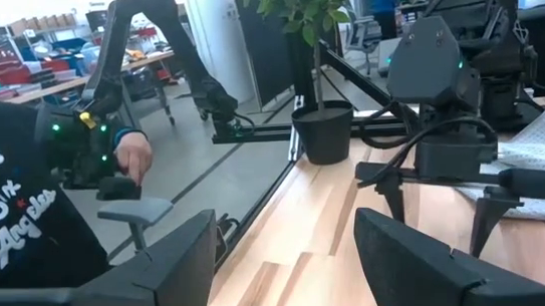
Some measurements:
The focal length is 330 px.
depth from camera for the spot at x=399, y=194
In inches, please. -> 14.3in.
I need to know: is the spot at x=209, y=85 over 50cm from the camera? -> Yep.
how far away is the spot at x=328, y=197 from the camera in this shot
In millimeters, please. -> 531mm.
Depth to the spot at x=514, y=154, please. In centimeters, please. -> 48.3cm.
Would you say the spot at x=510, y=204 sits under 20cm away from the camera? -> Nope.
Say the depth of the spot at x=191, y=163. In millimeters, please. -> 3157mm.
